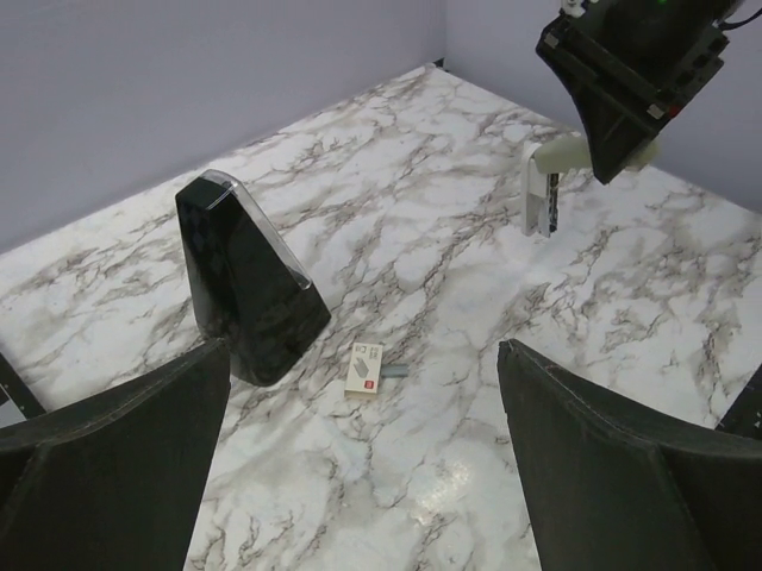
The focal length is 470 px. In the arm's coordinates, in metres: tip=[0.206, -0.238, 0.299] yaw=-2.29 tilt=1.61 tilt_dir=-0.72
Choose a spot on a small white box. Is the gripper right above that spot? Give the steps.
Small white box: at (363, 375)
Where the gripper would land: (383, 559)
Error right in the image ≈ -0.018 m
Error up in the image ≈ 0.154 m
Image right, in the arm's axes = (cos(yaw), sin(yaw)) = (cos(-2.29), sin(-2.29)) = (-0.659, -0.752)
Image up, in the arm's axes = (-sin(yaw), cos(yaw)) = (0.752, -0.659)
Move = error right × image right + error up × image up = -0.018 × (-0.659, -0.752) + 0.154 × (0.752, -0.659) = (0.128, -0.088) m
Goal = tip + move = (0.206, -0.238) + (0.128, -0.088) = (0.334, -0.326) m
Length of the move = √(0.128² + (-0.088)²) = 0.155 m
Lined up (within 0.02 m)? 0.155 ≥ 0.02, so no
